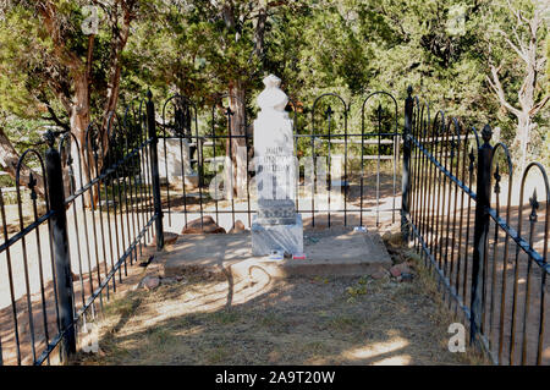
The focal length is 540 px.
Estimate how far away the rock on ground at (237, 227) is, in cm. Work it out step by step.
Endpoints: (228, 230), (247, 230)
Real span ≈ 28.0 cm
Span in the image = 247 − 228 = 19 px
Distance from the camera = focal length × real span ÷ span in the image = 540 × 28.0 ÷ 19 = 795.8 cm
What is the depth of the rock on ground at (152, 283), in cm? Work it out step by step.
Endpoints: (141, 283), (160, 283)
Real span ≈ 21.2 cm
Span in the image = 160 − 141 = 19 px
Distance from the camera = focal length × real span ÷ span in the image = 540 × 21.2 ÷ 19 = 602.5 cm
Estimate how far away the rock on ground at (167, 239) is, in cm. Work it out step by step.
Endpoints: (152, 238), (178, 238)
Real span ≈ 34.9 cm
Span in the image = 178 − 152 = 26 px
Distance from the camera = focal length × real span ÷ span in the image = 540 × 34.9 ÷ 26 = 724.8 cm
